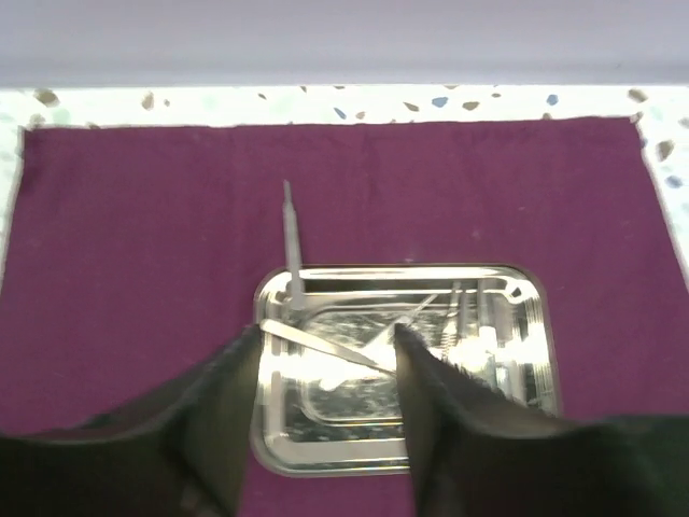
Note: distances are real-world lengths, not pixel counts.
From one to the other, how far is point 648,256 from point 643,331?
0.238 ft

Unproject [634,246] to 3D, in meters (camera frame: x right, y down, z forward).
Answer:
(0.268, -0.015, 0.393)

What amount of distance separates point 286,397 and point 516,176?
0.295 metres

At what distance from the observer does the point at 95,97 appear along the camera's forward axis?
403 mm

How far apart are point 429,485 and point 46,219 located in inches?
16.03

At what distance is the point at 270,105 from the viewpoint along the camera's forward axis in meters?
0.413

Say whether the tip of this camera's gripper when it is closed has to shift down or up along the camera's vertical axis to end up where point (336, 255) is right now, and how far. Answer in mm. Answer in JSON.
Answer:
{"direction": "up", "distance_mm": 30}

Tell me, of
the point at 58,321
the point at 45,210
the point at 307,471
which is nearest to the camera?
the point at 307,471

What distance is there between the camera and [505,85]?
1.440 ft

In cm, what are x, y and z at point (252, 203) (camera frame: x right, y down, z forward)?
(-9.0, -5.3, 38.0)

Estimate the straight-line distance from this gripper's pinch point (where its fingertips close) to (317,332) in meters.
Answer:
0.208

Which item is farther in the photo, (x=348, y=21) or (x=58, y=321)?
(x=348, y=21)

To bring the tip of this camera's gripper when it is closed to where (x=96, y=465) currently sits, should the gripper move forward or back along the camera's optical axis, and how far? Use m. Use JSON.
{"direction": "back", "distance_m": 0.102}

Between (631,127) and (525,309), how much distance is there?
23.6 centimetres

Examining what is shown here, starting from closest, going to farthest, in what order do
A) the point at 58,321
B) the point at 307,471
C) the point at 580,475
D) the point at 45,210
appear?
the point at 580,475 → the point at 307,471 → the point at 58,321 → the point at 45,210

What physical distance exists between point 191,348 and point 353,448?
0.505 ft

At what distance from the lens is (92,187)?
0.375 meters

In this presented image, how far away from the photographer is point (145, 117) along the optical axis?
40.0 cm

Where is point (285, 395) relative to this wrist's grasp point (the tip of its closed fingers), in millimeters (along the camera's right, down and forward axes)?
(-45, 83, 188)

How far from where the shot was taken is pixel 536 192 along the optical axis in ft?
1.322

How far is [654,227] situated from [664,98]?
0.513 feet

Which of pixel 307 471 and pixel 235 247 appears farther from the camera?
pixel 235 247

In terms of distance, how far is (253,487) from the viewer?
0.317 meters

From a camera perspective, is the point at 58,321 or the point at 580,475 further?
the point at 58,321

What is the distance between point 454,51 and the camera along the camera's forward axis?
0.415 metres

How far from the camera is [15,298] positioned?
0.345 meters

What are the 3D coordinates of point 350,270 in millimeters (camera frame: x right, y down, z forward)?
(-1, 8, 368)
